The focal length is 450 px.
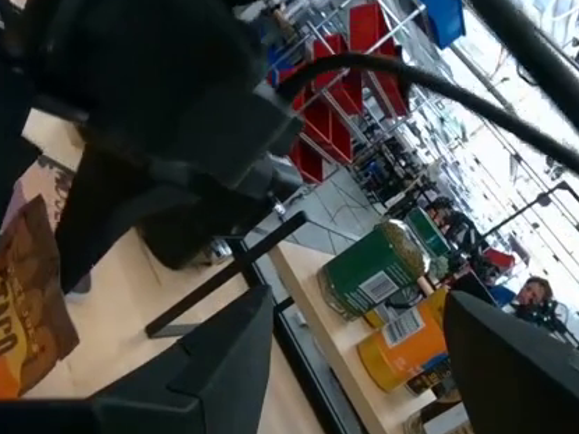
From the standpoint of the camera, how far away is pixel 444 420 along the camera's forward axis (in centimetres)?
32.3

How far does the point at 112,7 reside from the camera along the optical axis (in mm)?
146

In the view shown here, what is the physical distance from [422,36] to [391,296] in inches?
133.00

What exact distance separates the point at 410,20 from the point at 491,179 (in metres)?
1.43

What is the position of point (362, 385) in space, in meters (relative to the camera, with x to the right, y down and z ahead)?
(0.053, 0.124, 0.323)

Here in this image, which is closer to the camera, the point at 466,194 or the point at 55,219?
the point at 55,219

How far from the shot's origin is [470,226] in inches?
139.88

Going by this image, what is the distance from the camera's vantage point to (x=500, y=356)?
0.08 meters

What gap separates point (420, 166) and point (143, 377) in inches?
155.54

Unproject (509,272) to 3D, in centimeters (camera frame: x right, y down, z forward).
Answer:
(169.2, 42.8, 333.2)

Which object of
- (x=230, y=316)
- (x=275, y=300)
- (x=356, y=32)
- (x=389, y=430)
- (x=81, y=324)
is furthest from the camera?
(x=356, y=32)

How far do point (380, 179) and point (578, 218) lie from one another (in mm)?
1576

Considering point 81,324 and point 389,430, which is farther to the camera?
point 81,324

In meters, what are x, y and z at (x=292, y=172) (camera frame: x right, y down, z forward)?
(0.004, -0.051, 0.522)

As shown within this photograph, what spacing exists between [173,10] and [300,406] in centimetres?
49.8

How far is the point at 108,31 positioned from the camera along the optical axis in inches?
5.73

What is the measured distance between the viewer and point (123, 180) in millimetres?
198

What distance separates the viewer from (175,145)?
13.2 cm

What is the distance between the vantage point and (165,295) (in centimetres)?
46.1

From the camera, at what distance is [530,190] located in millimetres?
3443

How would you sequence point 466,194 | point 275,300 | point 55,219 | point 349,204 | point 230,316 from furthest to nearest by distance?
point 349,204 > point 466,194 > point 275,300 > point 55,219 > point 230,316

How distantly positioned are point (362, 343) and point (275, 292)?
26.5 centimetres

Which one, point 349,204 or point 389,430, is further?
point 349,204
